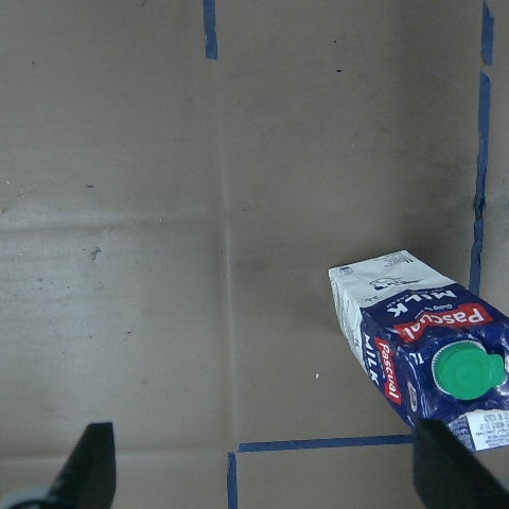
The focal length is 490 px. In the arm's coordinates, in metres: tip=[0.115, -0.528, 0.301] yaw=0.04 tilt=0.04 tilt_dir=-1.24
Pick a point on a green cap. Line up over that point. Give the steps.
Green cap: pixel (467, 371)
Where the gripper would land: (235, 269)
Gap right in the picture ≈ 0.124 m
Gap up in the picture ≈ -0.028 m
Picture right, in the arm's axes = (cos(yaw), sin(yaw)) = (cos(0.04), sin(0.04)) = (0.999, 0.040)
Picture up, in the arm's axes = (-sin(yaw), cos(yaw)) = (-0.040, 0.999)
Move = gap right · picture right + gap up · picture up = 0.124 · (0.999, 0.040) + (-0.028) · (-0.040, 0.999) = (0.125, -0.023) m
Goal = tip + move = (0.115, -0.528) + (0.125, -0.023) = (0.240, -0.551) m
Length of the move = √(0.125² + (-0.023)²) = 0.127 m
Lined up already (within 0.02 m)? 0.127 ≥ 0.02, so no
